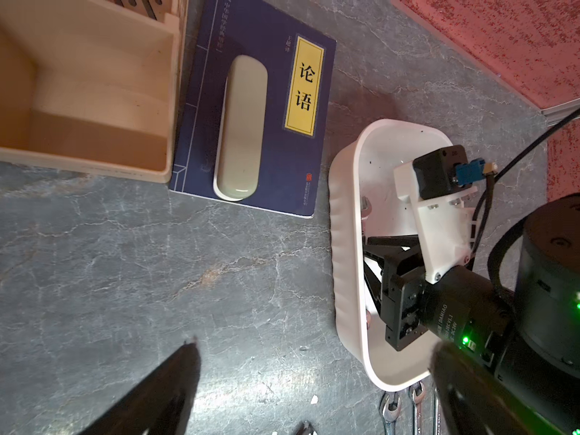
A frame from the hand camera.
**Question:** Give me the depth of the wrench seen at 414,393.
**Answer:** 33.2 cm

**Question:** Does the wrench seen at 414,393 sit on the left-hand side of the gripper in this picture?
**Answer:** Nope

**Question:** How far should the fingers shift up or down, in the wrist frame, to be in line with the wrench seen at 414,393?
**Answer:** Down 26.3 cm

